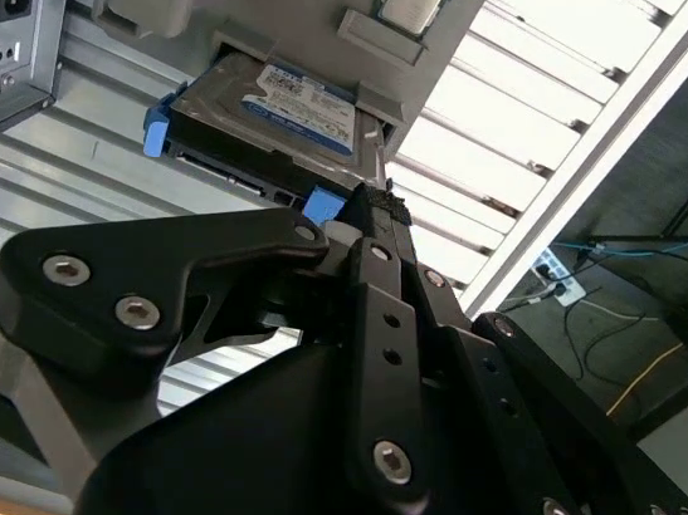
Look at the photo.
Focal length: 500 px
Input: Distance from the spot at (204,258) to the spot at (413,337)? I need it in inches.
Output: ~1.6 in
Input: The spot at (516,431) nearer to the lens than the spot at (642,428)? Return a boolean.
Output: true
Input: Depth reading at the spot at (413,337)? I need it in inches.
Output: It's 3.7 in away.
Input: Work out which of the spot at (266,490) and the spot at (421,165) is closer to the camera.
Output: The closer one is the spot at (266,490).
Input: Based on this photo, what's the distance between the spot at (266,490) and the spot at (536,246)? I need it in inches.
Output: Approximately 15.3 in.
